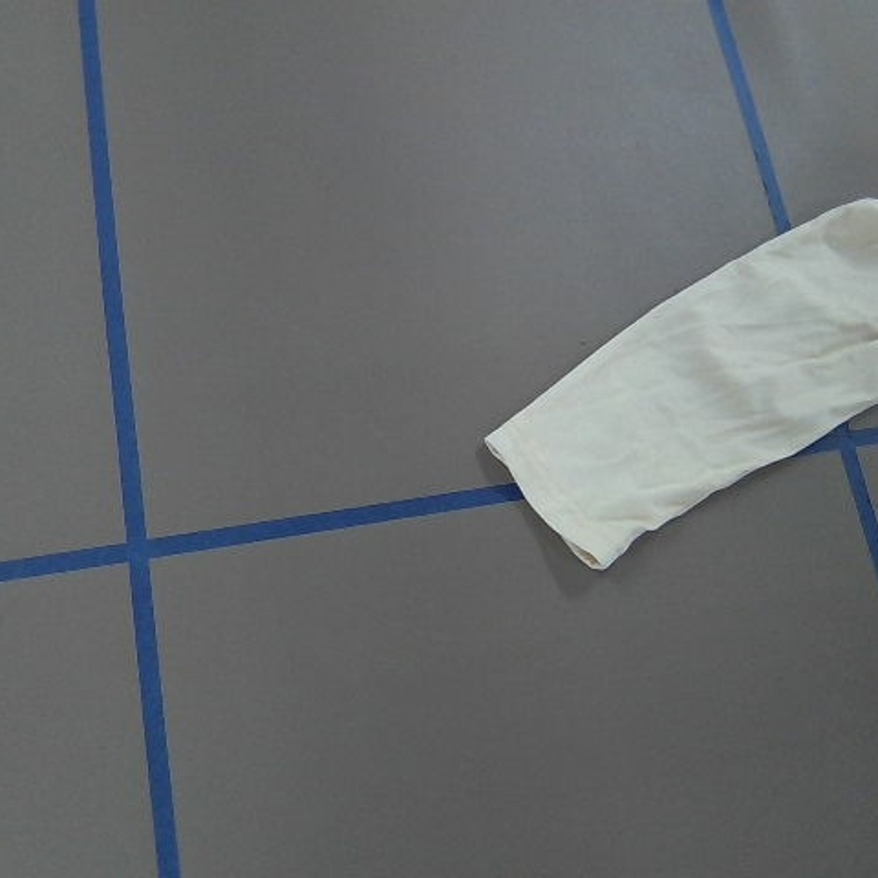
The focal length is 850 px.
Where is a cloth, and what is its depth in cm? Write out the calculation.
Position in the image: (849, 310)
Edges: (725, 265), (823, 435)
Size in the image = √((823 − 725)² + (435 − 265)²) = 196 px
Physical size ≈ 11.4 cm
Depth = focal length × physical size / size in the image = 850 × 11.4 / 196 = 49.4 cm
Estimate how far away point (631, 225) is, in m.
0.511
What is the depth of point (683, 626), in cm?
45.6
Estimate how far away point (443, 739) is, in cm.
42.7
